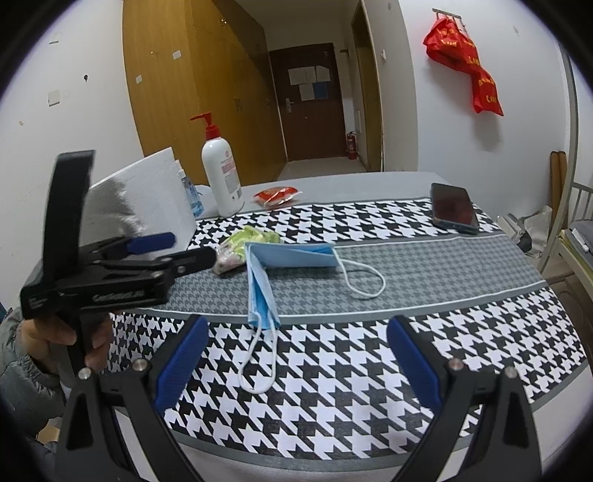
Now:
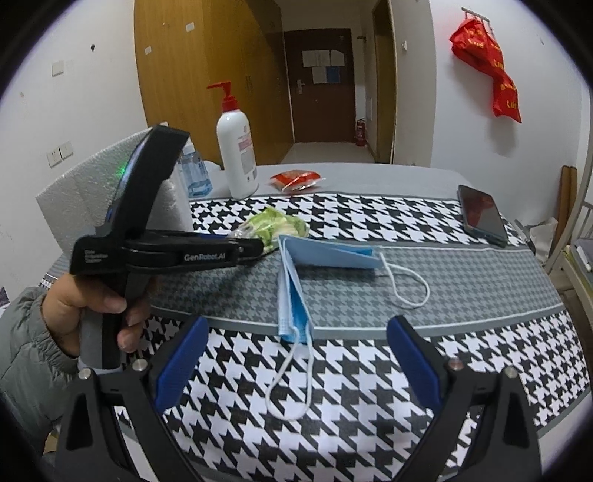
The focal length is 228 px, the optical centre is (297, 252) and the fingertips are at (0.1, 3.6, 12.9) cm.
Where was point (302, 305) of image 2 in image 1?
[264, 298]
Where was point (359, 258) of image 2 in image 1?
[317, 256]
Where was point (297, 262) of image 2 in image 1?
[265, 264]
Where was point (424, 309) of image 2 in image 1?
[384, 295]
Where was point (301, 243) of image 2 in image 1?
[265, 247]
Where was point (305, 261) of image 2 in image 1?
[271, 262]
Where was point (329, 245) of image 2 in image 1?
[290, 247]
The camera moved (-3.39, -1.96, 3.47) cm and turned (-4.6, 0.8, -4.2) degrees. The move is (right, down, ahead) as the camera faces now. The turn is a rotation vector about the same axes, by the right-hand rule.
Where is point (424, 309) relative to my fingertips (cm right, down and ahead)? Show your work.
Match in image 1: (384, 295)
Lens distortion: too large to triangulate
Depth: about 17.5 cm
Right of the camera: about 11.3 cm
Down from the camera: about 5.0 cm
Offset = (right, down, depth) - fingertips = (11.3, 5.0, 17.5) - (0.1, 3.6, 12.9) = (11.2, 1.4, 4.6) cm
Between the fingers? no
